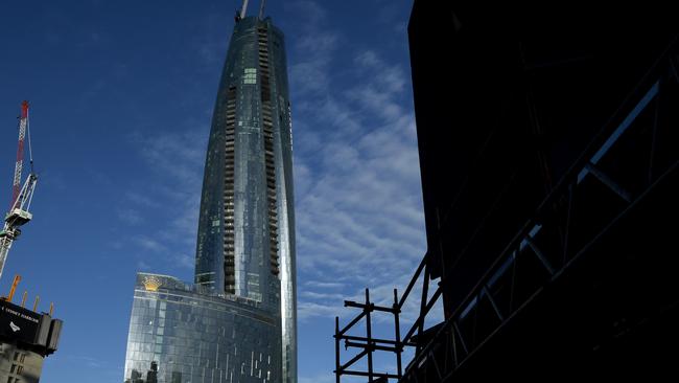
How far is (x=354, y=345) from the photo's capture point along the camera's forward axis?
94.6 ft

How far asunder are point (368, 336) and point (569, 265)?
21.1m

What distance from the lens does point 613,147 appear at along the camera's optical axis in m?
11.1

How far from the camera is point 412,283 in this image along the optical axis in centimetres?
2173

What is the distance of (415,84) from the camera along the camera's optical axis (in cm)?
3059

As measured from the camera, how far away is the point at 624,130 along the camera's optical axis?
31.1 feet

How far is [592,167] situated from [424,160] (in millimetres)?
19992

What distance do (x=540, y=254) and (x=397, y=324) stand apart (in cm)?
1729

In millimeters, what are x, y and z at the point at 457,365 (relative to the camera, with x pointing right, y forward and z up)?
(2509, 12750, -3713)

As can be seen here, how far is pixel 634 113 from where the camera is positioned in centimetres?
878

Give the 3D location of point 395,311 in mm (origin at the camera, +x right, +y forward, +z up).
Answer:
(2517, 26891, -5386)

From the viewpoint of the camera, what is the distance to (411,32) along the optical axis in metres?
31.6

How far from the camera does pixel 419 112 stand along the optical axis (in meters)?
29.3

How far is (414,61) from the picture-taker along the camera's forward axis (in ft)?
102

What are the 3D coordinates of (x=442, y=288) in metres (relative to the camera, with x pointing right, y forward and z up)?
(3.14, 18.22, -2.95)
